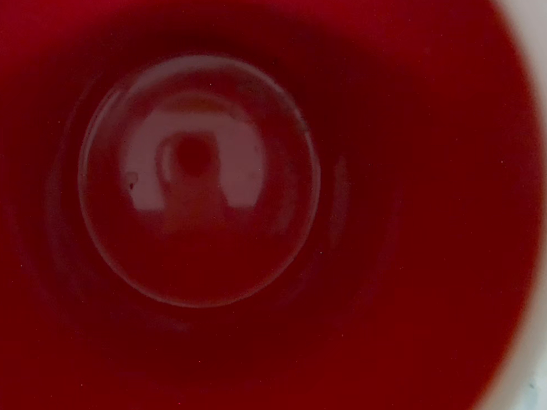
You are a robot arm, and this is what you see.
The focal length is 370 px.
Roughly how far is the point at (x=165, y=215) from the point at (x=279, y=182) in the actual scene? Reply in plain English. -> I'd say 3.8 centimetres.
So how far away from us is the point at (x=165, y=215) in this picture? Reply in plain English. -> It's roughly 11.7 centimetres from the lens.
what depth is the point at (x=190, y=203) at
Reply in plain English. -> That's 11.8 centimetres.
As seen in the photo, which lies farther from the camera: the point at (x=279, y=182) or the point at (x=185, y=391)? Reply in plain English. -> The point at (x=279, y=182) is farther.
